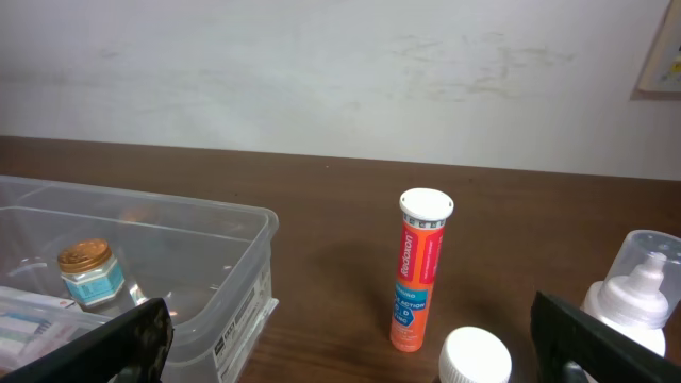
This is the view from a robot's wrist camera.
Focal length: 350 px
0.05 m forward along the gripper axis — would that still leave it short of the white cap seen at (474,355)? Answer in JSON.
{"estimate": false}
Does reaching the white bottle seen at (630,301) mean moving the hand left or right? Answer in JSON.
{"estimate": "right"}
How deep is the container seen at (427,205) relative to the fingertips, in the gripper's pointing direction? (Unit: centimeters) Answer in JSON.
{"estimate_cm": 12}
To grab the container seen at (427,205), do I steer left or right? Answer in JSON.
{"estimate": "right"}
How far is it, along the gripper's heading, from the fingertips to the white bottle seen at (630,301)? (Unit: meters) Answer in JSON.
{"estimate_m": 0.07}
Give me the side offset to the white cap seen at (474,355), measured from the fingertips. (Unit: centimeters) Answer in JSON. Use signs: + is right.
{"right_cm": 6}
